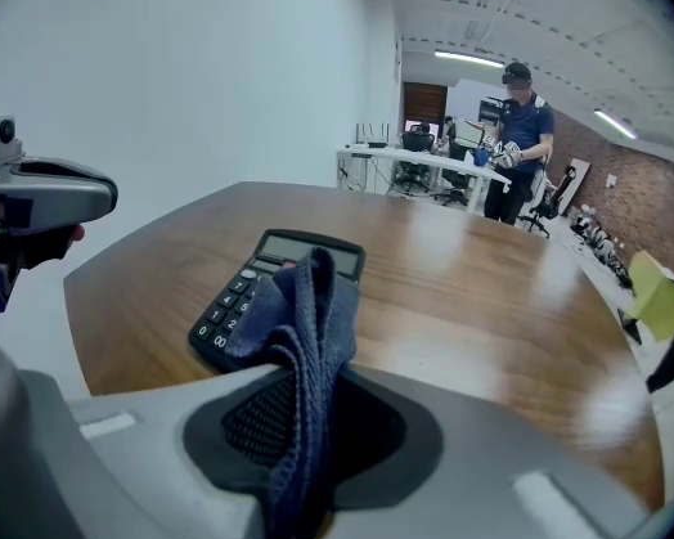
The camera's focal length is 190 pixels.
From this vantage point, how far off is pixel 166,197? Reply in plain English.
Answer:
Close to 39.5 centimetres.
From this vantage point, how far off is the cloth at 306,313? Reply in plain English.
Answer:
Close to 10.2 centimetres.
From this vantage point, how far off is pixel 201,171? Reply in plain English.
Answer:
Close to 46.4 centimetres.
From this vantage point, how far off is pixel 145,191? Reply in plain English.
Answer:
Close to 33.8 centimetres.
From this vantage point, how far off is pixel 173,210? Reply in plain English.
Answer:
Close to 42.3 centimetres.
